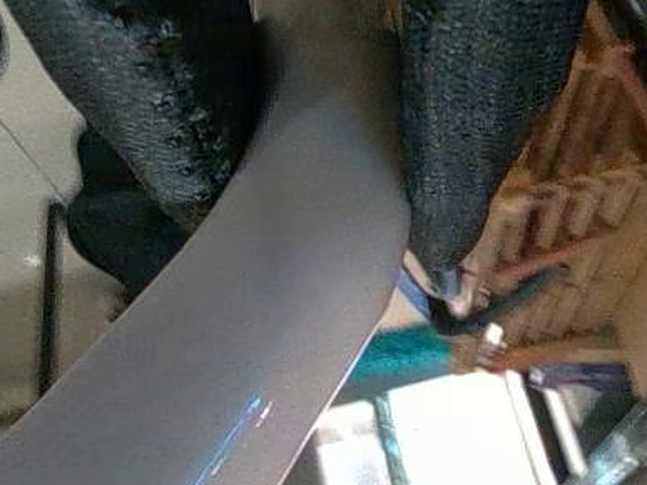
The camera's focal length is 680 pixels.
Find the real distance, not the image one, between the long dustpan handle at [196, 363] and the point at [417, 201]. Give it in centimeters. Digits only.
3.0

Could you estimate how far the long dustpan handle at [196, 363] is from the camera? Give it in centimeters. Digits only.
6.6

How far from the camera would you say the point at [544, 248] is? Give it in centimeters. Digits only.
85.6

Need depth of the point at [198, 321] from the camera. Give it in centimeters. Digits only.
6.7

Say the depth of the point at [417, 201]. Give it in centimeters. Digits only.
7.6

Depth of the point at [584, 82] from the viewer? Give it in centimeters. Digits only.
91.8

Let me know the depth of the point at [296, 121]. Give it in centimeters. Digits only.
7.6

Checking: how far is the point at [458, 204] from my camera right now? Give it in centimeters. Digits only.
7.5

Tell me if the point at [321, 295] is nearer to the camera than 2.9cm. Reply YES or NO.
NO

